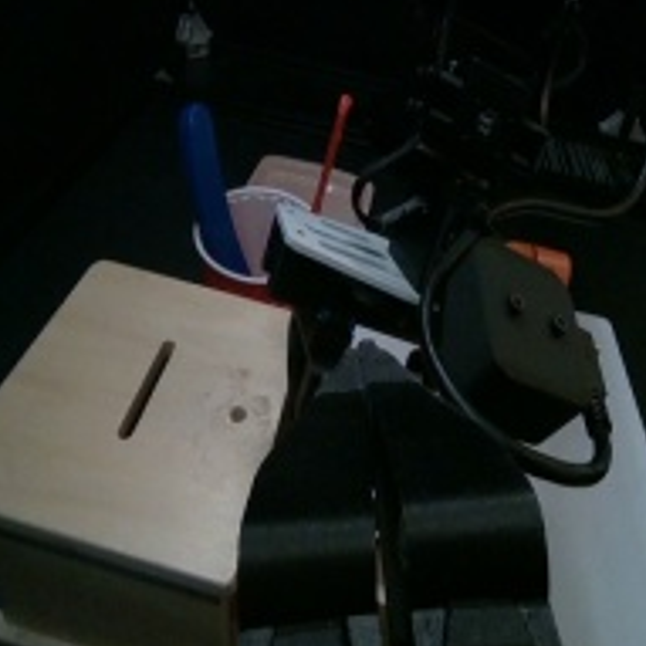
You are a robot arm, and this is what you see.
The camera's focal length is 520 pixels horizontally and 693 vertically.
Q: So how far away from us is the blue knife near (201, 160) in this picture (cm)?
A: 36.5 cm.
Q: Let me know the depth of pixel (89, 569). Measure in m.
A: Pixel (89, 569) sits about 0.251 m away.
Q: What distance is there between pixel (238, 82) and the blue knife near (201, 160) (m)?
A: Around 0.453 m.
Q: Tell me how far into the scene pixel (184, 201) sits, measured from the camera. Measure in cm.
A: I'd say 58.2 cm.
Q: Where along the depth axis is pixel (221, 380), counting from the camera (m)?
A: 0.289 m from the camera.
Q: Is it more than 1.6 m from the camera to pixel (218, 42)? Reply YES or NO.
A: NO
